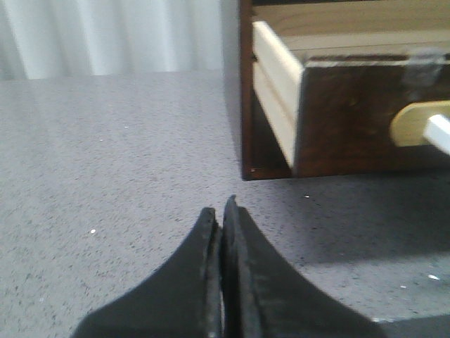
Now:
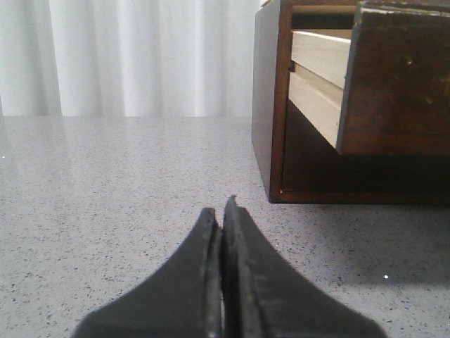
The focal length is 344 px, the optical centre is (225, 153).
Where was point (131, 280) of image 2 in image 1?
[122, 275]
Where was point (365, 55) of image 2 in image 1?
[314, 100]
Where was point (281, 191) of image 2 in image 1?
[252, 170]
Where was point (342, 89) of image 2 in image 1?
[294, 121]
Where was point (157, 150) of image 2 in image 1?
[133, 121]
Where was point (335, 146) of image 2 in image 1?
[292, 165]
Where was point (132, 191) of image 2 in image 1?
[113, 175]
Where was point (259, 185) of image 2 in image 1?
[233, 159]
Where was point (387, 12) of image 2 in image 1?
[330, 64]
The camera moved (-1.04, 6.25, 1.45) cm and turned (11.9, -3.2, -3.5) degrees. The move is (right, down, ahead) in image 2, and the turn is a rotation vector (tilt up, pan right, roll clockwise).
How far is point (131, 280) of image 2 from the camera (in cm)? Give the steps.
In image 1: (122, 275)
Lens distortion: small
With the camera's turn undone = (122, 275) rotated by (-11.9, 3.2, 3.5) degrees = (123, 353)
Disparity in y = 353 − 280 = 73 px
Pixels from centre = 353 − 153 = 200 px
Depth = (focal length × move down − pixels from centre × move ahead) / disparity = (344 × 6.25 − 200 × 1.45) / 73 = (2150 − 290) / 73 = 1860 / 73 = 25.5 cm
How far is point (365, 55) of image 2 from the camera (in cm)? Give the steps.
In image 1: (314, 100)
Lens distortion: small
With the camera's turn undone = (314, 100) rotated by (-11.9, 3.2, 3.5) degrees = (335, 178)
Disparity in y = 178 − 55 = 123 px
Pixels from centre = 178 − 153 = 25 px
Depth = (focal length × move down − pixels from centre × move ahead) / disparity = (344 × 6.25 − 25 × 1.45) / 123 = (2150 − 36.25) / 123 = 2113.75 / 123 = 17.2 cm
